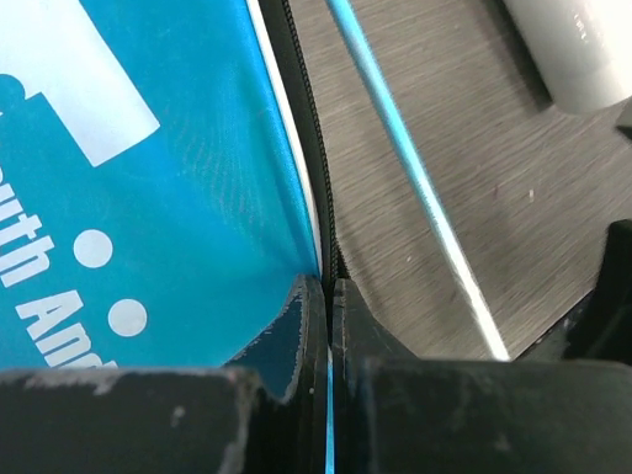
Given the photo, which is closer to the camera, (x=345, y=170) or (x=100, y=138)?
(x=100, y=138)

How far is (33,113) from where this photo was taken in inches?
6.12

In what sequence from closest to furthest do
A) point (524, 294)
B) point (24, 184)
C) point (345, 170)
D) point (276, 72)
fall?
point (276, 72)
point (24, 184)
point (345, 170)
point (524, 294)

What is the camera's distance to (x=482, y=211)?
300mm

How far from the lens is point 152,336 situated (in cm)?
17.1

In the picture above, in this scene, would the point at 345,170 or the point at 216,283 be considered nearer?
the point at 216,283

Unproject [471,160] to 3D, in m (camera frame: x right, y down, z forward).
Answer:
(0.095, -0.047, 0.292)

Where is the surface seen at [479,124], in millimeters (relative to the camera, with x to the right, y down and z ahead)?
(102, -69, 294)

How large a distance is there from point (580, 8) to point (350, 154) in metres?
0.155

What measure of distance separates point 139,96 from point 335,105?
4.66 inches

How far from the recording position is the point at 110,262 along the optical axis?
16.5cm

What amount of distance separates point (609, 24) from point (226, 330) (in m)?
0.262

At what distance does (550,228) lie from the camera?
33.2 centimetres

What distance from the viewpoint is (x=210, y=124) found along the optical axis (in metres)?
0.148

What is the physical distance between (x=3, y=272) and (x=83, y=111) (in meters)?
0.063

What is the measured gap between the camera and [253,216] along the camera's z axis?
15.3 cm

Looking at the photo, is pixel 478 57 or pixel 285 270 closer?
pixel 285 270

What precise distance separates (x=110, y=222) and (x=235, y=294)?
0.156ft

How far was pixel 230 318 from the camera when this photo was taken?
16.5 cm

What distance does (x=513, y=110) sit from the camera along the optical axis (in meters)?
0.307

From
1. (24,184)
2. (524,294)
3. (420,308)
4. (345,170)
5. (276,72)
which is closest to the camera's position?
(276,72)

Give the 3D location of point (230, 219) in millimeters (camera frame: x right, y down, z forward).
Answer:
(-27, -6, 155)

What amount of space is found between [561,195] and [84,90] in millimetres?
308
